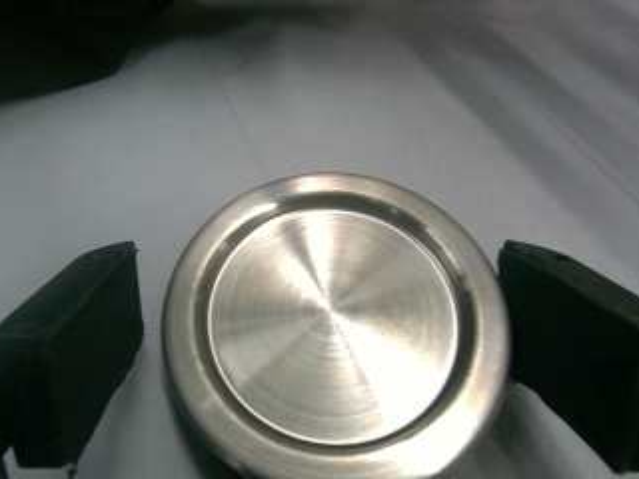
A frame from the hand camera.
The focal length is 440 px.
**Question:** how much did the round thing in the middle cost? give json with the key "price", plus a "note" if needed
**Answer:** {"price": null, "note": "can't tell the price from a photo"}

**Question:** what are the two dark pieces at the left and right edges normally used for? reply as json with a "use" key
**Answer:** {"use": "gripping and holding objects"}

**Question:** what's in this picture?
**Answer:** a round, shiny brushed-metal object that looks like a lid sits between two black gripper fingers, over a pale surface.

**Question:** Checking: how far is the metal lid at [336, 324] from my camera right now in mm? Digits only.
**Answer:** 91

